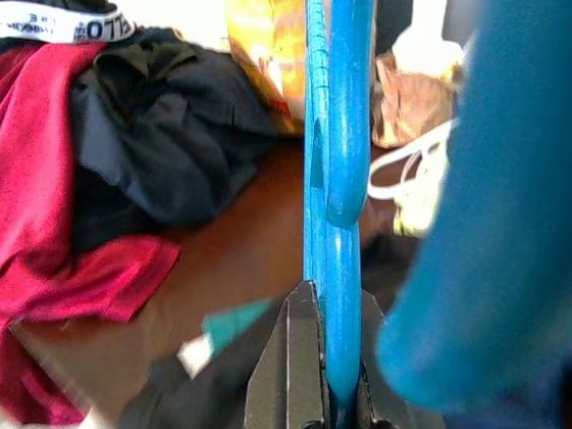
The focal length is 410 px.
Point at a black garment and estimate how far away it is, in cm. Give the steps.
Pixel: (173, 126)
Endpoints: (94, 65), (248, 180)
Span in the image = sqrt((248 - 94)^2 + (180 - 65)^2) = 192 px
Real span ≈ 21.8 cm
Depth = focal length * real span / span in the image = 410 * 21.8 / 192 = 46.6 cm
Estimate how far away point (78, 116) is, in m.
0.414
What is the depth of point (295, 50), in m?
0.518
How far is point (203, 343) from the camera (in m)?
0.350
